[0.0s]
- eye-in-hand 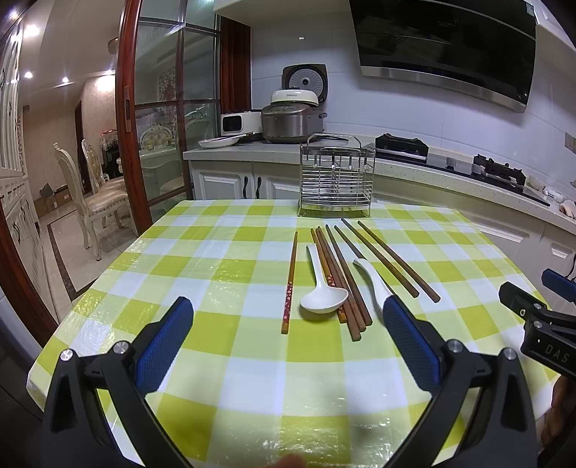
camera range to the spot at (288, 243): 39.4 cm.
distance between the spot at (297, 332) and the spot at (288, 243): 18.9 cm.
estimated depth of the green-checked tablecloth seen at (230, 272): 32.2 cm.
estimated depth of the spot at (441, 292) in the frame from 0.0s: 26.3 cm.
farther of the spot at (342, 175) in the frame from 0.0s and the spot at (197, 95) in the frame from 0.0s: The spot at (197, 95) in the frame from 0.0s.
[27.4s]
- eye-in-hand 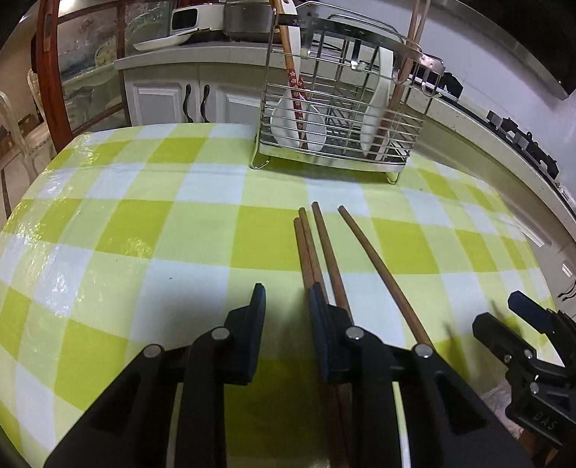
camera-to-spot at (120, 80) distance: 59.4 cm.
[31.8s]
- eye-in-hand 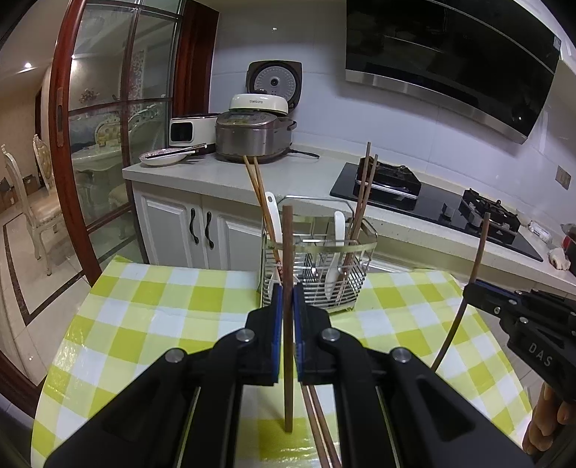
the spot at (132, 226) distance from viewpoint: 95.7 cm.
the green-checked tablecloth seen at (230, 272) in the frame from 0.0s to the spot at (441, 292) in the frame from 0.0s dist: 30.8 cm.
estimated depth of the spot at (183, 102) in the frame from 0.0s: 99.8 cm.
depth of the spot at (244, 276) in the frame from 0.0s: 31.4 cm.
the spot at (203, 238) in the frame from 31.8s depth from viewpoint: 71.0 cm.
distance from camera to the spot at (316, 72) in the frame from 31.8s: 83.3 cm.
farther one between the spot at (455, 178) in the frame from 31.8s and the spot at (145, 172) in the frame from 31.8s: The spot at (455, 178) in the frame from 31.8s.
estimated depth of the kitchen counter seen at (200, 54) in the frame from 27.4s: 36.5 cm.
